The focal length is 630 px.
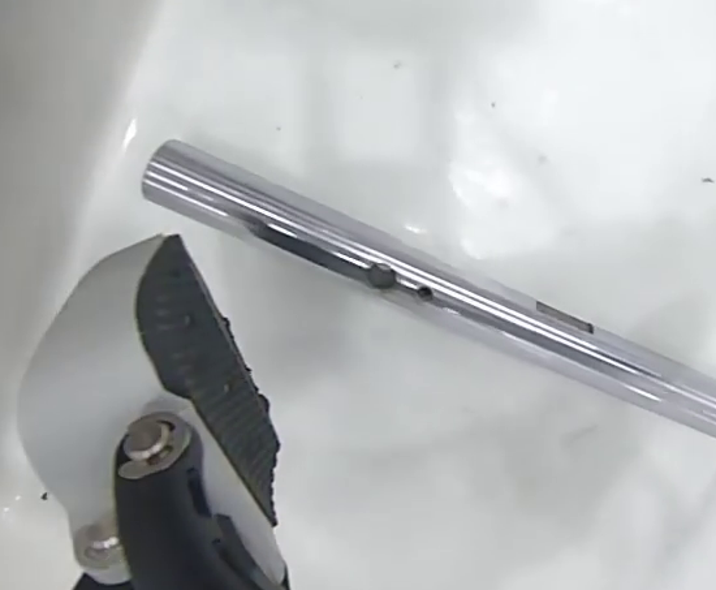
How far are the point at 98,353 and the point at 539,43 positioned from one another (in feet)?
0.34

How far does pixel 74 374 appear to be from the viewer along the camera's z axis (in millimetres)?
95

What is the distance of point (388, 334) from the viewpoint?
0.15m

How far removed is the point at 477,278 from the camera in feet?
0.48

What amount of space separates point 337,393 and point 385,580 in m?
0.06

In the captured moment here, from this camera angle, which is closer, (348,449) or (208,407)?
(208,407)

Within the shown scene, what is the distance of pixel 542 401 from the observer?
6.06 inches

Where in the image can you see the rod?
[449,305]

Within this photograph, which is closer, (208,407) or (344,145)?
(208,407)

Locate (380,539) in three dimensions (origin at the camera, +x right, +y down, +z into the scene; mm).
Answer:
(6, 64, 168)

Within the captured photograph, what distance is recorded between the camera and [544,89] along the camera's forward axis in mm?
133

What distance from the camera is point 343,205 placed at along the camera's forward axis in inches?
5.68

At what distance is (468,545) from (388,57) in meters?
0.12

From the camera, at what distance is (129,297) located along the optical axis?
10.2 centimetres

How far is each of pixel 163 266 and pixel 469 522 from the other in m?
0.10

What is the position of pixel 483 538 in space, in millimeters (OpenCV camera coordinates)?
(33, 65, 166)

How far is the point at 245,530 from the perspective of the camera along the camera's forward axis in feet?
0.28

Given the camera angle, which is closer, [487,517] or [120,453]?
[120,453]
